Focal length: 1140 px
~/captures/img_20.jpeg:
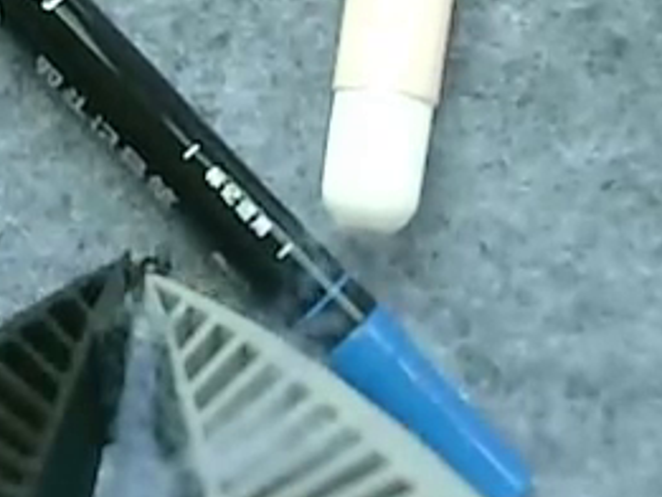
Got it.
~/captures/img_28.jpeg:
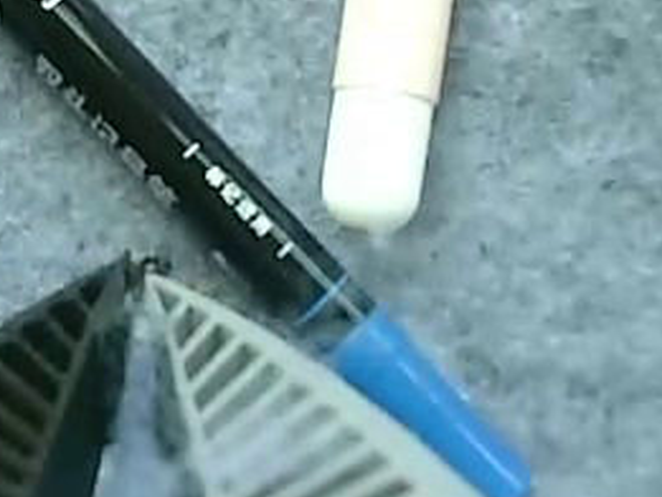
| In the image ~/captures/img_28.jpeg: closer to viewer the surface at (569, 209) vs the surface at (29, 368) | surface at (29, 368) |
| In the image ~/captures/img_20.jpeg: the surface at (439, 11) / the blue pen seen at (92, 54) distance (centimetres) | 4.1 |
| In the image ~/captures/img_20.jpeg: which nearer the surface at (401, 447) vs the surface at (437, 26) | surface at (401, 447) |
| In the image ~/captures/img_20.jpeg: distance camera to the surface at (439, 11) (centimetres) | 13.3 |
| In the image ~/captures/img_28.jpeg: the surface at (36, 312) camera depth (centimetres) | 12.0 |
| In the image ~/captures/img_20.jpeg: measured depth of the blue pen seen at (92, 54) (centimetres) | 13.1 |
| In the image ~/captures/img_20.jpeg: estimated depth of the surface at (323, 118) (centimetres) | 13.9 |
